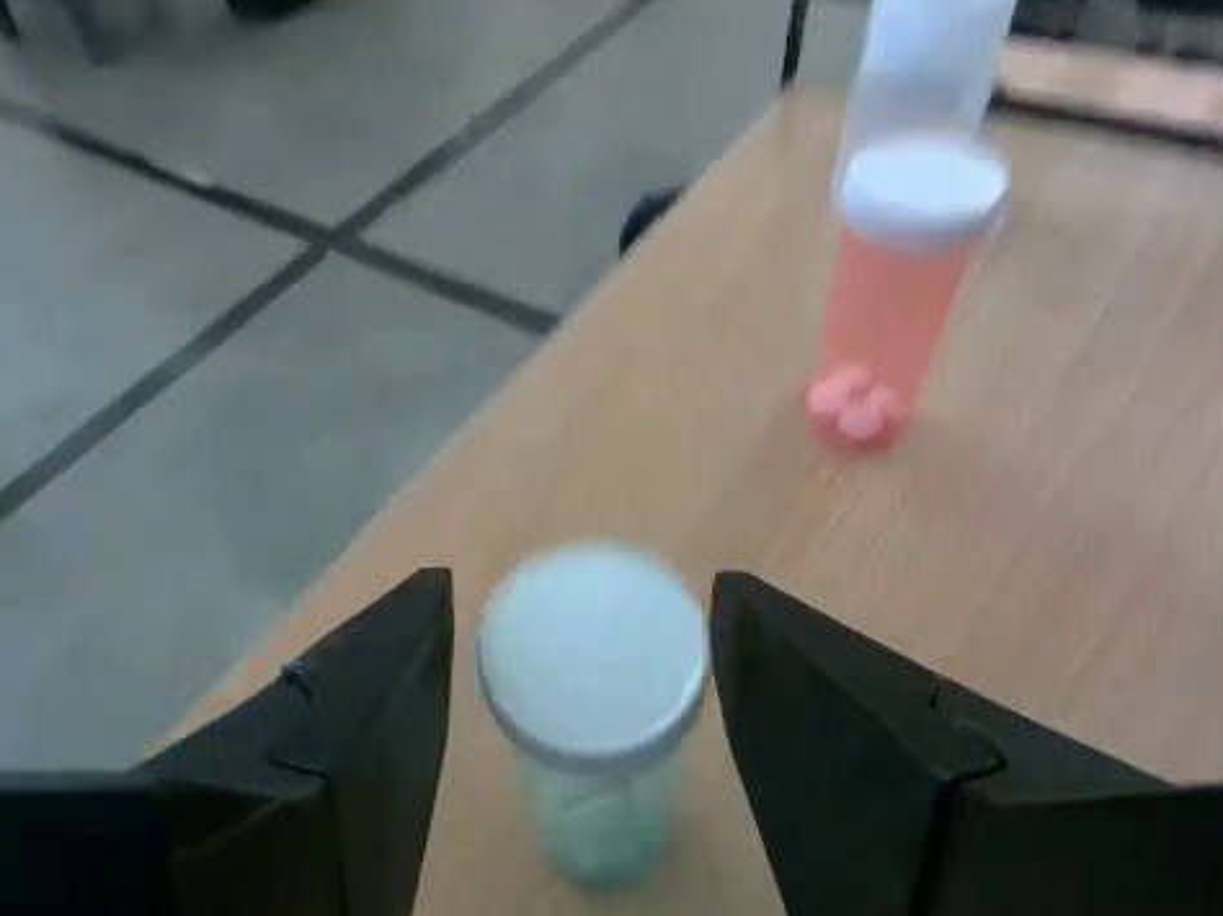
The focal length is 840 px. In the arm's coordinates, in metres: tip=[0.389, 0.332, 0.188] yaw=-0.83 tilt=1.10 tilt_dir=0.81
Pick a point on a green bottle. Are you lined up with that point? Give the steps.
Green bottle: at (592, 710)
Going straight down, the gripper lands at: (599, 612)
Gap right in the picture ~ -0.001 m
Gap up in the picture ~ -0.018 m
Picture right, in the arm's axes = (cos(yaw), sin(yaw)) = (cos(-0.83), sin(-0.83)) = (0.675, -0.738)
Picture up, in the arm's axes = (-sin(yaw), cos(yaw)) = (0.738, 0.675)
Move = gap right * picture right + gap up * picture up = -0.001 * (0.675, -0.738) + (-0.018) * (0.738, 0.675) = (-0.014, -0.011) m
New position = tip + move = (0.389, 0.332) + (-0.014, -0.011) = (0.375, 0.321) m
Length of the move = sqrt((-0.014)**2 + (-0.011)**2) = 0.018 m
Lined up (within 0.02 m)? 0.018 < 0.02, so yes
